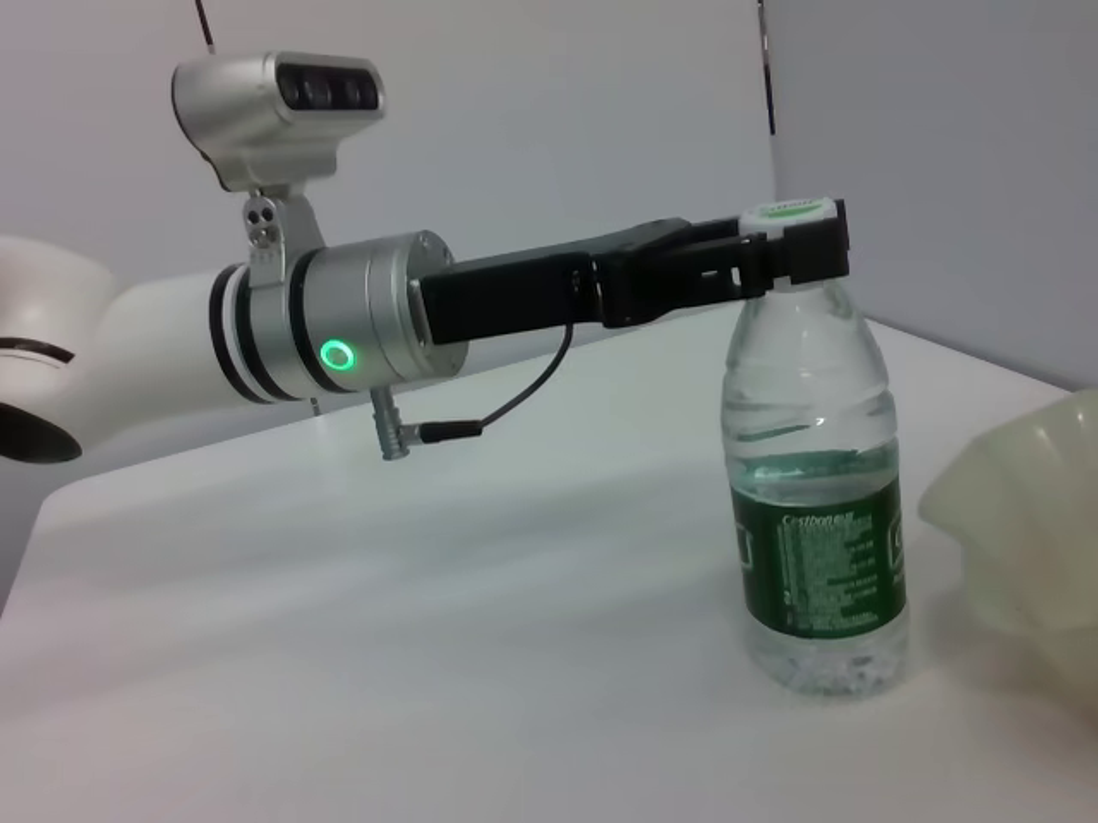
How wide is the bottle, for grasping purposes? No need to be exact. 2 in.
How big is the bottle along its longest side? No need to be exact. 6 in.
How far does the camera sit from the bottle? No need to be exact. 14 in.
